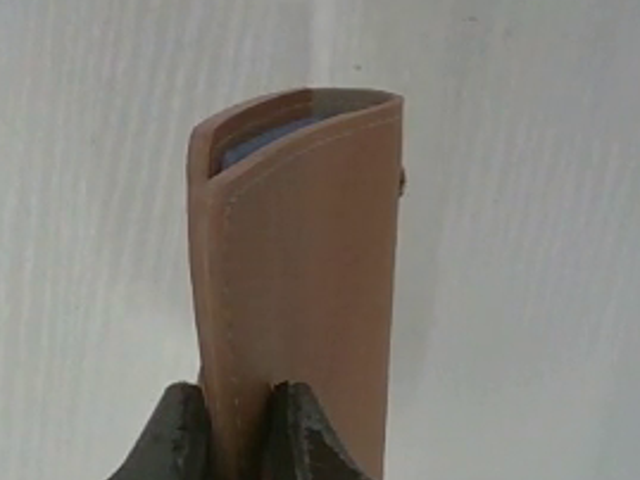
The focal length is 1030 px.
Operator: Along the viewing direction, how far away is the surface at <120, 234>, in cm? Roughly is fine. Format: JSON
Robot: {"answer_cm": 24}
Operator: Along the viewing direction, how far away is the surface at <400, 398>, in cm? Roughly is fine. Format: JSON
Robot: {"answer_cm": 27}
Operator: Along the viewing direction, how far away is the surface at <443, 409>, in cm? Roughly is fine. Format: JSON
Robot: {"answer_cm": 28}
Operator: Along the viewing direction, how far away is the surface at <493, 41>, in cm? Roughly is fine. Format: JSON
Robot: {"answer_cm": 24}
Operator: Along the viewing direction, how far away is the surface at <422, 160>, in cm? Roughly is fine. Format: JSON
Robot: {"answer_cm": 25}
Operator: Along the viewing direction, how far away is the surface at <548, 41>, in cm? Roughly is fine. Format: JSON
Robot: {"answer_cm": 25}
